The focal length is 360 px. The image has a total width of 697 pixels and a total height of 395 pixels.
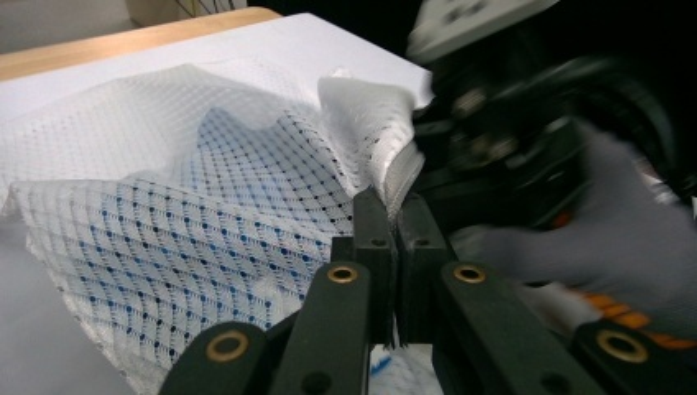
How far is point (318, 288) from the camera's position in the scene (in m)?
0.068

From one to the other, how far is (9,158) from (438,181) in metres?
0.283

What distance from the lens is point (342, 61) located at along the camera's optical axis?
0.408 meters

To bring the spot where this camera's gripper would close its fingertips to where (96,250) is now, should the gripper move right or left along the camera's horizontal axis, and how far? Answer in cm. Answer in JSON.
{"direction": "left", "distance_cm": 10.6}

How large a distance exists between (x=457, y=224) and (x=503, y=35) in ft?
0.207

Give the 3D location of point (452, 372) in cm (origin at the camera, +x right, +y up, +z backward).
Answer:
(2.0, -3.3, -6.7)

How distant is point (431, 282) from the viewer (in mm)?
76

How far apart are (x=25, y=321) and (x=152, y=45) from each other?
33.2 centimetres

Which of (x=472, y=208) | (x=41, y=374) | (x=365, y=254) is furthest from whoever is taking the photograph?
(x=41, y=374)

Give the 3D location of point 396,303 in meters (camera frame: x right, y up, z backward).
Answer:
(0.011, -0.025, -0.085)

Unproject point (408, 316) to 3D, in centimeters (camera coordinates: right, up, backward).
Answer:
(1.3, -2.6, -7.9)

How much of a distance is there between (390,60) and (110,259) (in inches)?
14.83

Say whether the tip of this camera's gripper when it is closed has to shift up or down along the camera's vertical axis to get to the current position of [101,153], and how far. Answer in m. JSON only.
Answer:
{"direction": "up", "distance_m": 0.039}

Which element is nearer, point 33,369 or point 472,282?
point 472,282

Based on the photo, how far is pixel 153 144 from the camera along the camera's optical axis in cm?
26.4

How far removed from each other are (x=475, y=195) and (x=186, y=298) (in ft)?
0.407

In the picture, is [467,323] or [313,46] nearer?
[467,323]

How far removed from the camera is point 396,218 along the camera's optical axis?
0.319ft

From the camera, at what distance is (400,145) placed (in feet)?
0.412

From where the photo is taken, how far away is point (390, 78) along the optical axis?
1.299 feet

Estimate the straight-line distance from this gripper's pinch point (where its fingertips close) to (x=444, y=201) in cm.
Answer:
2.4

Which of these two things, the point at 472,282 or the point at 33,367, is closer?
the point at 472,282

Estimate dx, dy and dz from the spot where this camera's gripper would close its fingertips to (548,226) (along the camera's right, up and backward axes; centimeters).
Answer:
(5.8, -0.2, -0.6)

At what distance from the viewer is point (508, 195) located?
11.0cm

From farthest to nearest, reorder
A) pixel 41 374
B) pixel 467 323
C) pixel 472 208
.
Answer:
pixel 41 374 > pixel 472 208 > pixel 467 323

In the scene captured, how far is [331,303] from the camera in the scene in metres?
0.064

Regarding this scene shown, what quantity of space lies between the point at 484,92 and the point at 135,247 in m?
0.137
